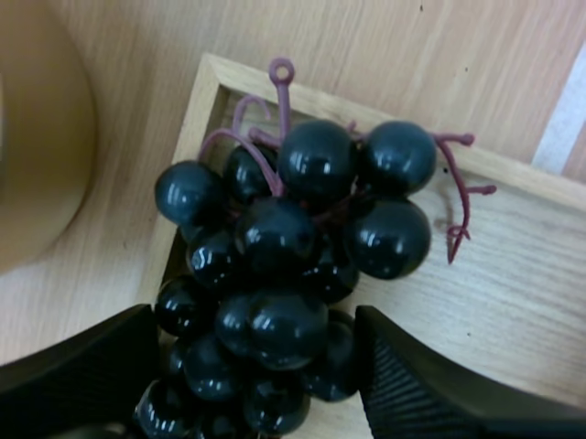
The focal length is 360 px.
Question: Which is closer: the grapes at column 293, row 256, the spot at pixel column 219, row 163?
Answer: Depth-wise, of the grapes at column 293, row 256 and the spot at pixel column 219, row 163, the nearer is the grapes at column 293, row 256.

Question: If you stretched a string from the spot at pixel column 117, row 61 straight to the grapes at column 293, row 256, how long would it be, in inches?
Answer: The Euclidean distance from the spot at pixel column 117, row 61 to the grapes at column 293, row 256 measures 4.5 inches.

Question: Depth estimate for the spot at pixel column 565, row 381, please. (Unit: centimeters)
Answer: Looking through the camera, the spot at pixel column 565, row 381 is about 13.7 centimeters away.

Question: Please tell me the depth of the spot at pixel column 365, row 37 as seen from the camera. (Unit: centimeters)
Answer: The depth of the spot at pixel column 365, row 37 is 13.1 centimeters.

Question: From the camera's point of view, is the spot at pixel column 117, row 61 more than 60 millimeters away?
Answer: yes

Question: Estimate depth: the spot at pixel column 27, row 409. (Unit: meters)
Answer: The range from the camera to the spot at pixel column 27, row 409 is 0.063 meters.

